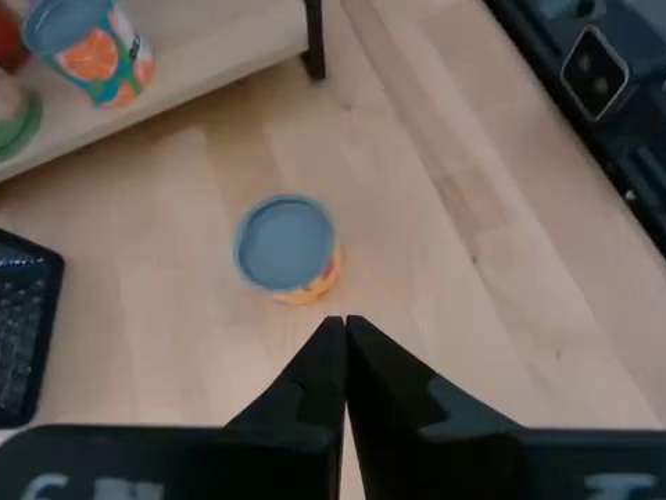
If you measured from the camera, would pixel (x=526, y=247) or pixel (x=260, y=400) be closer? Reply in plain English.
I'd say pixel (x=260, y=400).
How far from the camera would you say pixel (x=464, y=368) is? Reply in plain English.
It's about 10.4 inches away.
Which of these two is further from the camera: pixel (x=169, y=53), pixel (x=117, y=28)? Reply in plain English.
The more distant is pixel (x=169, y=53).
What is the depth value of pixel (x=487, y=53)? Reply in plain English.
Looks like 13.2 inches.
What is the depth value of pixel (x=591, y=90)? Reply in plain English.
Maybe 11.0 inches.
